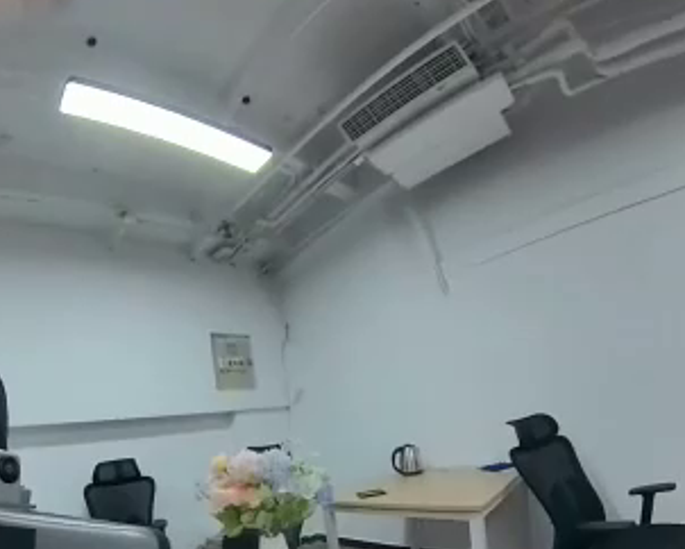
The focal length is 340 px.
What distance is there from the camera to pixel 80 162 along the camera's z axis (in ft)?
7.257

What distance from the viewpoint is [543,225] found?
7.733ft

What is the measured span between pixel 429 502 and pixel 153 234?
2.959m

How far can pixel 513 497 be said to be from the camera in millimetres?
1908

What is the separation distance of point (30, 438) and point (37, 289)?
1.095m

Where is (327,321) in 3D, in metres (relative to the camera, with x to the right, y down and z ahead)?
(-0.138, 0.441, 3.339)

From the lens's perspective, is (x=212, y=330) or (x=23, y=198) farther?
(x=212, y=330)

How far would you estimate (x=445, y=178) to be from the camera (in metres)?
2.909

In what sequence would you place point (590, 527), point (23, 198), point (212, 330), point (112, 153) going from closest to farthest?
point (590, 527)
point (23, 198)
point (112, 153)
point (212, 330)

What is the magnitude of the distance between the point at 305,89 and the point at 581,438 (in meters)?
2.951

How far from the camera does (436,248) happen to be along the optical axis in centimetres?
281.6

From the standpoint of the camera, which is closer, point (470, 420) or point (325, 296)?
point (470, 420)

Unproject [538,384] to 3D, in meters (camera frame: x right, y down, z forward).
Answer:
(1.316, 0.639, 2.093)

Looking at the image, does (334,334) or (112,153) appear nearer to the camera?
(112,153)

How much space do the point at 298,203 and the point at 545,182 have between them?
189.0cm

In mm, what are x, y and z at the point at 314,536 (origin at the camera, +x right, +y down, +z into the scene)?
(-207, 2544, 2714)

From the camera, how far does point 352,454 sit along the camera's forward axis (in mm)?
2769

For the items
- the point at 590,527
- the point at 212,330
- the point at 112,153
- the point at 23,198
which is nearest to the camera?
the point at 590,527

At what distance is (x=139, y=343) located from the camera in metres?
2.411

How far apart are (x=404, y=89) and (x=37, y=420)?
10.278 ft

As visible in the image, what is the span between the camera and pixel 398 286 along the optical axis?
2947 millimetres

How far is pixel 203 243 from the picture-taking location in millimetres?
2989

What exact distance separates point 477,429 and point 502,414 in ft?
0.693
